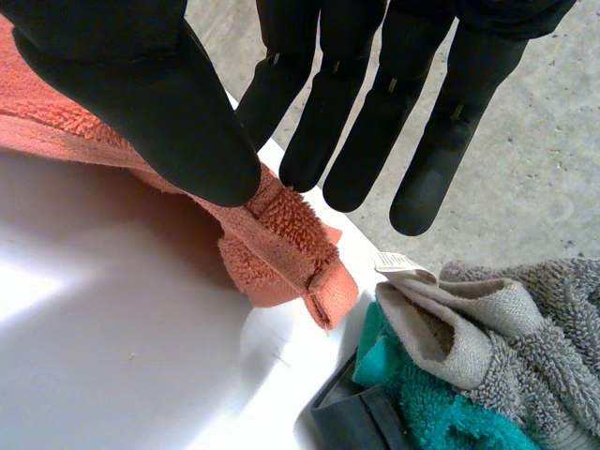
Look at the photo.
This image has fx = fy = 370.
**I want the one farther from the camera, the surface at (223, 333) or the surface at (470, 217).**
surface at (470, 217)

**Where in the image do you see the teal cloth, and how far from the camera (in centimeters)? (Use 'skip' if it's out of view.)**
(422, 394), 17 cm

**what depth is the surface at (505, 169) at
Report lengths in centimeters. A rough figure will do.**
52

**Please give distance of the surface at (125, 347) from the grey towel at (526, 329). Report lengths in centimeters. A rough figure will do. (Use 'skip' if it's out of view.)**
18

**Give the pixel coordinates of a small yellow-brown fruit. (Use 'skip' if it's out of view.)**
skip

